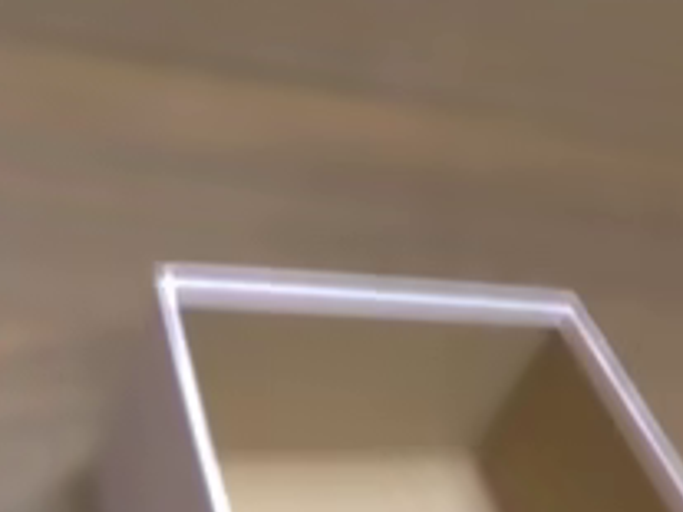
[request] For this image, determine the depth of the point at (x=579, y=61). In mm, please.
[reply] 816 mm from the camera.
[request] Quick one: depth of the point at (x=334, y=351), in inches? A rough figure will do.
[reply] I'd say 17 in.
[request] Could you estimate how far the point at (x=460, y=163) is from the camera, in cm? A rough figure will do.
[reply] Looks like 74 cm.
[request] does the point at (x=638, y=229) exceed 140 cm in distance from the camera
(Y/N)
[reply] N
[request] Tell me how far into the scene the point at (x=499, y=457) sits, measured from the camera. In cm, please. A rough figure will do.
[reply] It's 50 cm away.
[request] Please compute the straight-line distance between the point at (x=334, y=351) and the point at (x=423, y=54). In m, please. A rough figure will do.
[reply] 0.39 m or so.
